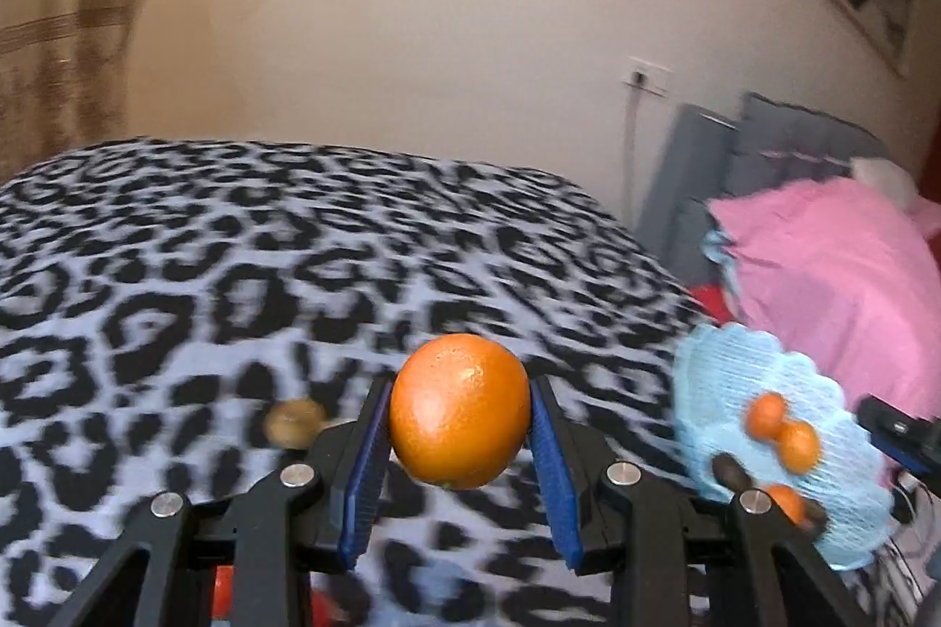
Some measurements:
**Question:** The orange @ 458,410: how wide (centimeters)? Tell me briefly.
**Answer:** 3.5 cm, roughly.

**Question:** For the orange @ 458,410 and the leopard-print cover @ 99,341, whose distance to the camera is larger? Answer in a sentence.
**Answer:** The more distant is the leopard-print cover.

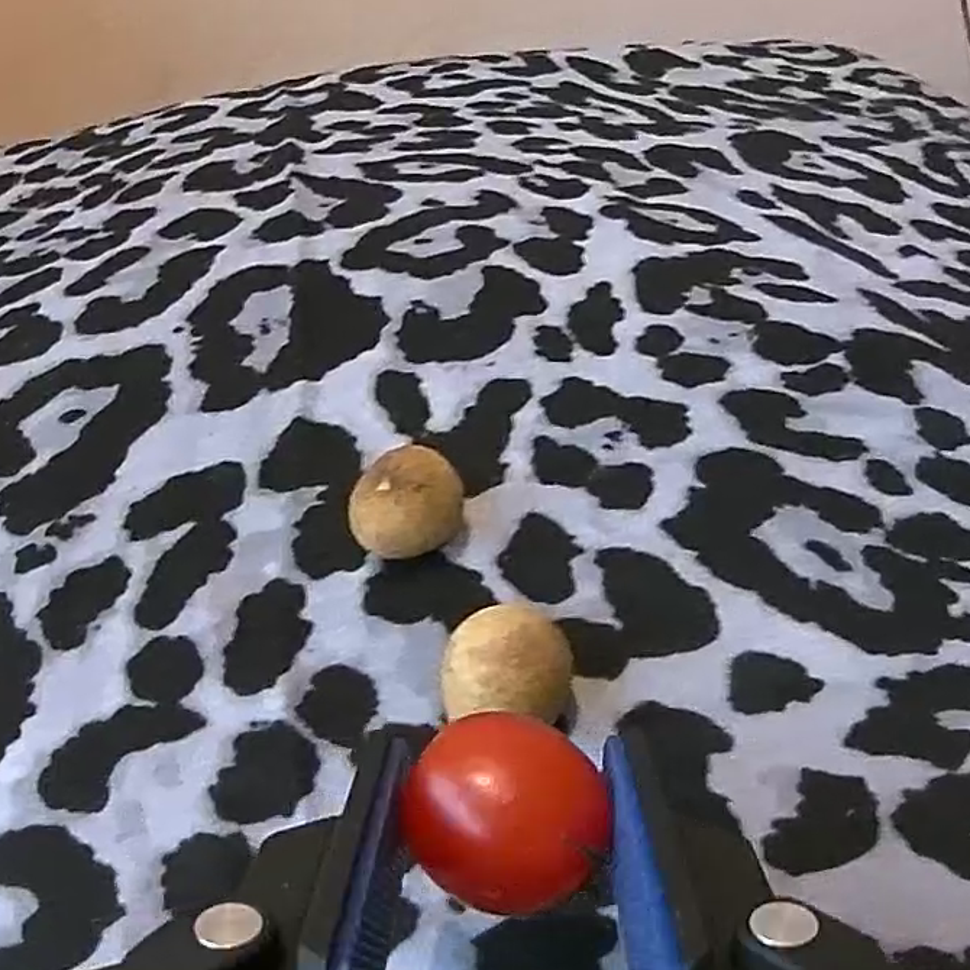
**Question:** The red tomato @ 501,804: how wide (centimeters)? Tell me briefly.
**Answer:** 2.7 cm, roughly.

